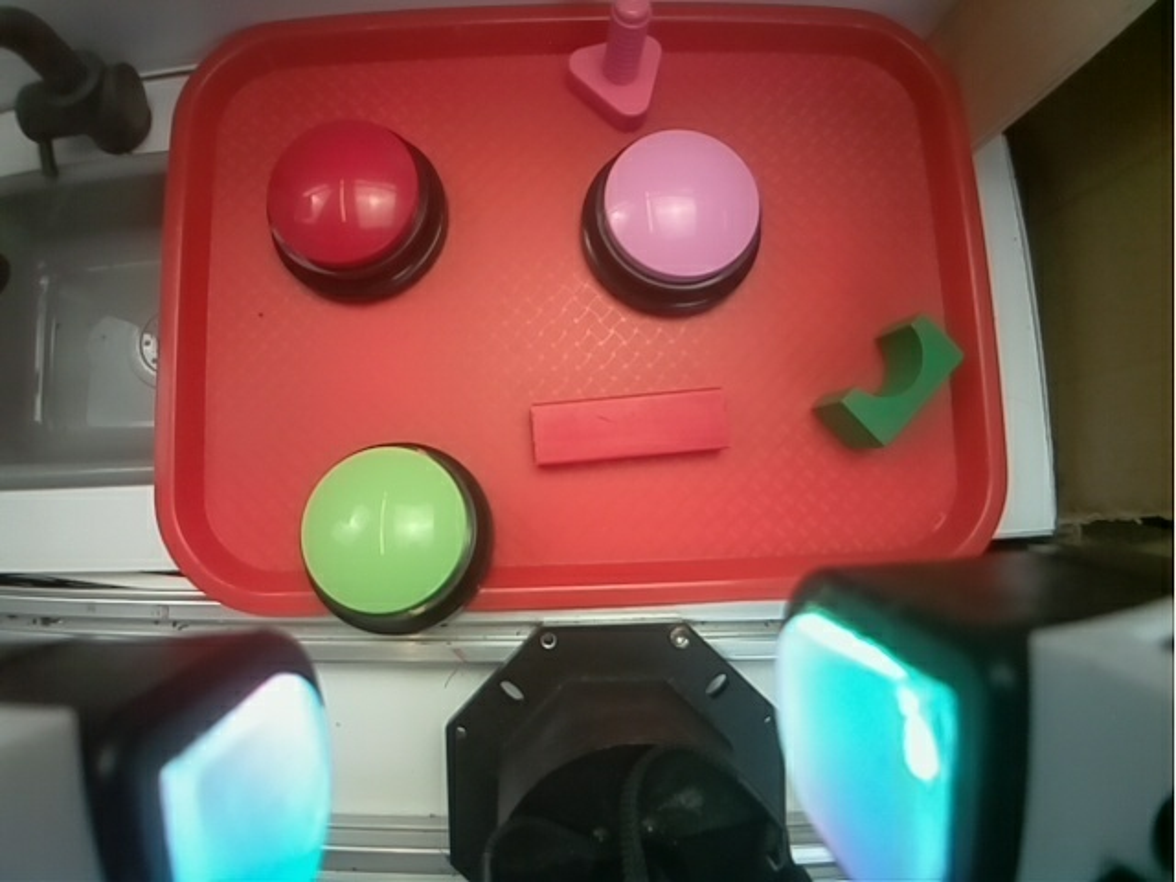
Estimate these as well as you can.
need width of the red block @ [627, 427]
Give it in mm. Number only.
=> 29
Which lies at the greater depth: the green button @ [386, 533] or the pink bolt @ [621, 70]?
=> pink bolt
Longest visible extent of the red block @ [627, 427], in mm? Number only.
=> 92
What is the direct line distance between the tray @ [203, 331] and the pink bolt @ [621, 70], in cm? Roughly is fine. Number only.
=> 24
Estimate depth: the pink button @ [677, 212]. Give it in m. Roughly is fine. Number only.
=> 0.27
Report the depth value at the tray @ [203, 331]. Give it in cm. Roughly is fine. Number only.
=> 30
